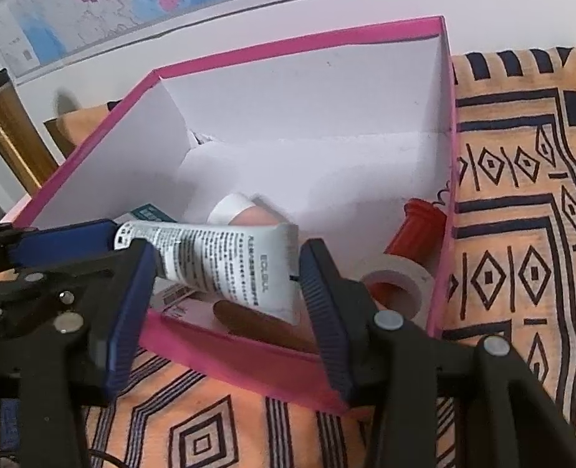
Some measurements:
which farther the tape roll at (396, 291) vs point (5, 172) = point (5, 172)
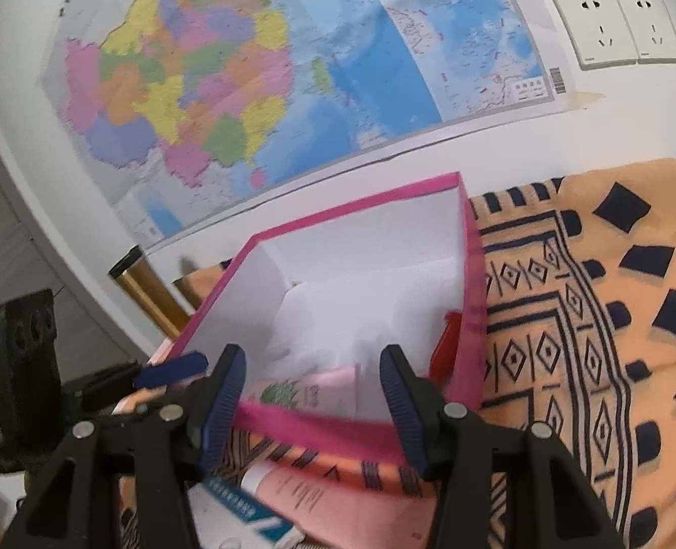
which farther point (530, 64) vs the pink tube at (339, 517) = point (530, 64)
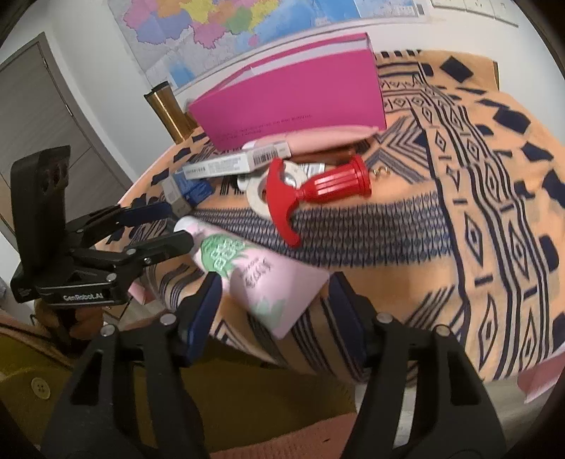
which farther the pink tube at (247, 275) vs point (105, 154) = point (105, 154)
